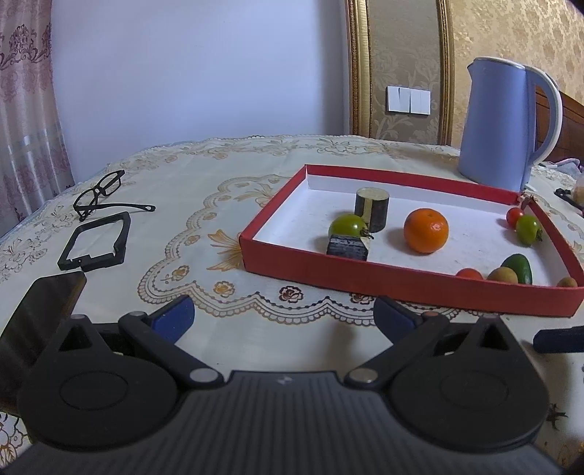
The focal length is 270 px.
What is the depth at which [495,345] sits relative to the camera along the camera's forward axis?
67 millimetres

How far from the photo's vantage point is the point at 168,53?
0.766 metres

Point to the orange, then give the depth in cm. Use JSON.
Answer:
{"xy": [426, 230], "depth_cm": 21.3}

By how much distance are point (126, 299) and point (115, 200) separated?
26.5cm

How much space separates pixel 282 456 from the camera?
37 mm

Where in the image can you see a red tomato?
(470,274)

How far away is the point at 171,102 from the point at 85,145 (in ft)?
1.493

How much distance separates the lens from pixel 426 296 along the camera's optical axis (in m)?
0.168

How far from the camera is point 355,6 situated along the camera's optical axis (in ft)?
2.038

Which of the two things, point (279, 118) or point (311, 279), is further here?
point (279, 118)

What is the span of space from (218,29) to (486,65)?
841 mm

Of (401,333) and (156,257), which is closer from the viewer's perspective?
(401,333)

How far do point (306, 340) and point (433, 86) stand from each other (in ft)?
3.217

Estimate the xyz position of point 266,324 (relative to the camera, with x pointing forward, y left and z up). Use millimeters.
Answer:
(174, 12, -62)

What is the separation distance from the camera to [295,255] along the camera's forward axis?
0.192 m

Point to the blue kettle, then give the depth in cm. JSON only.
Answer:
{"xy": [504, 124], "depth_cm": 30.6}

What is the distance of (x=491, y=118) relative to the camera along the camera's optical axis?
0.320 meters

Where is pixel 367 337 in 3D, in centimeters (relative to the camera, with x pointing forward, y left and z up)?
(15.9, -5.3, -6.8)

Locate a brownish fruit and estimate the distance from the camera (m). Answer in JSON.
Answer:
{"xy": [503, 275], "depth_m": 0.152}

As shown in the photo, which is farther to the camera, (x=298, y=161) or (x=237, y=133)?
(x=237, y=133)

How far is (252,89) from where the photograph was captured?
859mm

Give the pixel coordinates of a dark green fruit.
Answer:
(520, 269)
